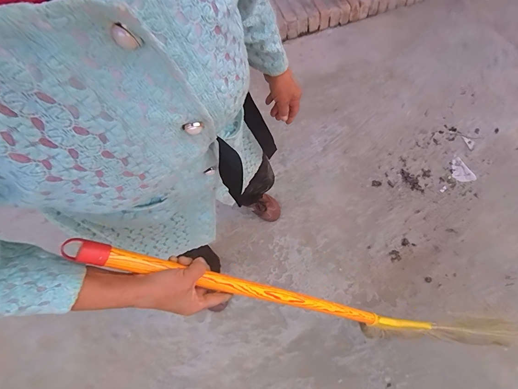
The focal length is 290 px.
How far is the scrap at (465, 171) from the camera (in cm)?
131.4
